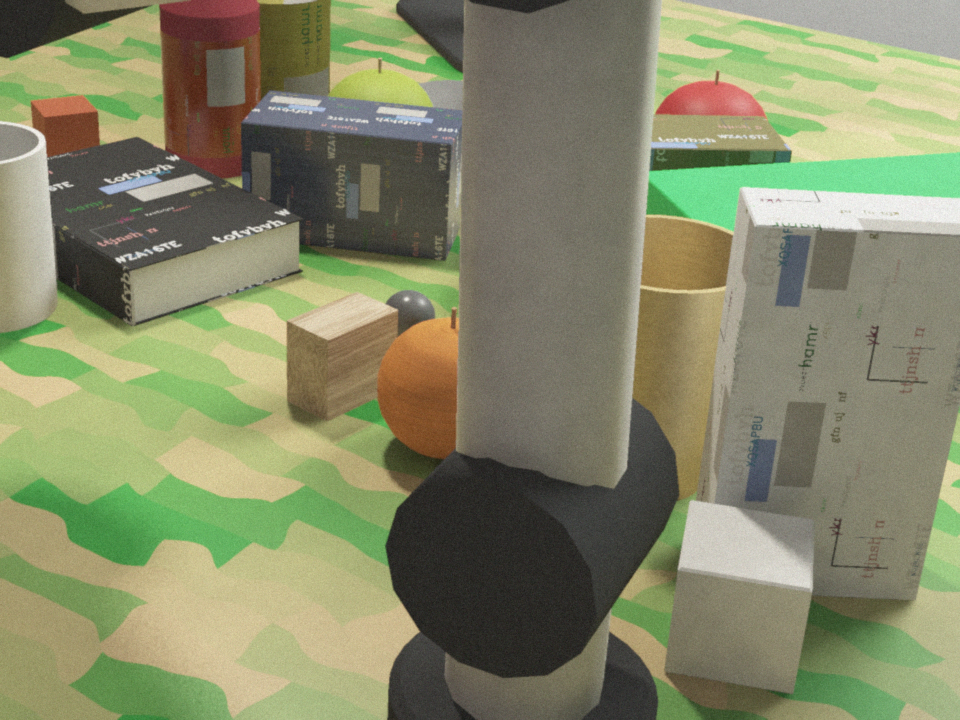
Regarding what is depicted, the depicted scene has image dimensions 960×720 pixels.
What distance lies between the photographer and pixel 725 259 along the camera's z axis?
729 mm

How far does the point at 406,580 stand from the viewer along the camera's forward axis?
0.508m

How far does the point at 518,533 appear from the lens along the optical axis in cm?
48.0

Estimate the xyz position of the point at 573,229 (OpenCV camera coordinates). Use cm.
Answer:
(2.7, -3.7, 44.9)

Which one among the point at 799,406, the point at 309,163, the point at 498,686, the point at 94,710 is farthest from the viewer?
the point at 309,163

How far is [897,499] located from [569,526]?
0.743 feet

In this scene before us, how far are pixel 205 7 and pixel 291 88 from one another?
110 millimetres

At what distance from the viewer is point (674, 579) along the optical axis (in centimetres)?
67.6

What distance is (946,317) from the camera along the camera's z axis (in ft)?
1.995

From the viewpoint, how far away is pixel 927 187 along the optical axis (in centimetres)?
90.4

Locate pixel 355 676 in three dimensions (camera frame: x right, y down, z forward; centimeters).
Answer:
(-4.8, 12.3, 60.7)

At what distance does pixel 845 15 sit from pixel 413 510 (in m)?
3.543

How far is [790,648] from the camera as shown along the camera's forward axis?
0.601 m

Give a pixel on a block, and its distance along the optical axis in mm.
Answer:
(338, 354), 768 mm

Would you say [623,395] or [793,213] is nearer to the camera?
[623,395]

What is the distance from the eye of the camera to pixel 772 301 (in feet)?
1.984

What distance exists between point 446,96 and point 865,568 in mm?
577

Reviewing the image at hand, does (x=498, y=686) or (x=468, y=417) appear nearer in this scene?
(x=468, y=417)
